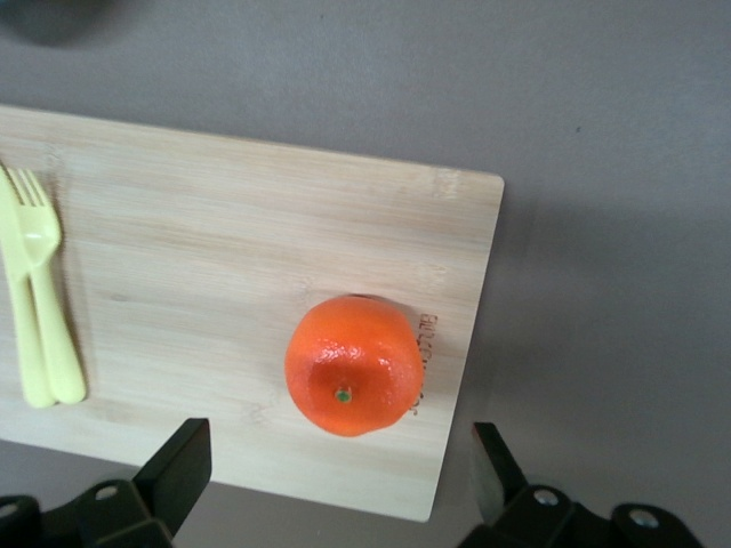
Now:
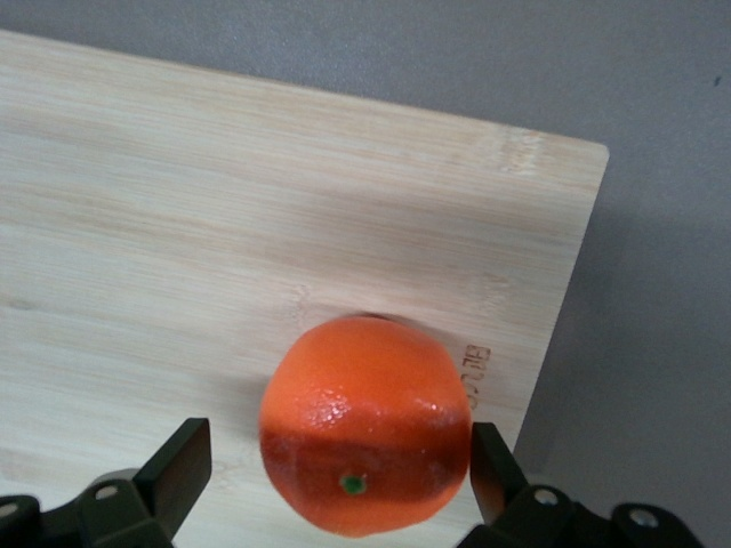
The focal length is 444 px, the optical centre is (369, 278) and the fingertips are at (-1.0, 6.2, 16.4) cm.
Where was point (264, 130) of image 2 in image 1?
[278, 177]
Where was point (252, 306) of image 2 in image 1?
[275, 293]
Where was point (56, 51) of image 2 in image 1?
[142, 132]
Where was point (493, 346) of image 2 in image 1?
[439, 314]
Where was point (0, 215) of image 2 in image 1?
[107, 238]
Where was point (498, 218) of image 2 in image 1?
[435, 227]
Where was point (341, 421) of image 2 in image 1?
[331, 359]
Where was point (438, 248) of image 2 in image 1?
[396, 248]
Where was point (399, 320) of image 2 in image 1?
[373, 297]
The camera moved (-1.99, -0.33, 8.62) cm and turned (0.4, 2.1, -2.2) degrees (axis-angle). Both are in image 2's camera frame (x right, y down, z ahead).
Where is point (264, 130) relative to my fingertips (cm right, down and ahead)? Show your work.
Match in image 1: (278, 177)
Lens distortion: small
With the camera's turn undone = (278, 177) rotated by (-0.4, -2.1, 2.2) degrees = (265, 176)
Parallax in y = 176 - 130 = 46 px
Pixels from centre = 176 - 278 = -102 px
Depth = (focal length * move down - pixels from centre * move ahead) / parallax = (444 * (-0.33) - (-102) * 8.62) / 46 = (-146.52 - (-879.24)) / 46 = 732.72 / 46 = 15.9 cm
Right of the camera = (x - centre x) * depth / focal length = (264 - 369) * 15.9 / 444 = -3.8 cm
Down from the camera = (y - centre y) * depth / focal length = (130 - 278) * 15.9 / 444 = -5.3 cm
Offset = (right, down, depth) - fingertips = (-3.8, -5.3, 15.9) - (-1.0, 6.2, 16.4) = (-2.8, -11.5, -0.5) cm
Would closing now pinch that exact spot? no
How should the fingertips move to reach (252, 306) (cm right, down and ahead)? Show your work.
Match in image 1: (275, 293)
Lens distortion: small
With the camera's turn undone = (275, 293) rotated by (-0.4, -2.1, 2.2) degrees = (257, 292)
Parallax in y = 292 - 306 = -14 px
Pixels from centre = 292 - 278 = 14 px
Depth = (focal length * move down - pixels from centre * move ahead) / parallax = (444 * (-0.33) - 14 * 8.62) / (-14) = (-146.52 - 120.68) / (-14) = -267.2 / (-14) = 19.1 cm
Right of the camera = (x - centre x) * depth / focal length = (252 - 369) * 19.1 / 444 = -5.0 cm
Down from the camera = (y - centre y) * depth / focal length = (306 - 278) * 19.1 / 444 = 1.2 cm
Offset = (right, down, depth) - fingertips = (-5.0, 1.2, 19.1) - (-1.0, 6.2, 16.4) = (-4.0, -5.0, 2.7) cm
Would closing now pinch that exact spot? no
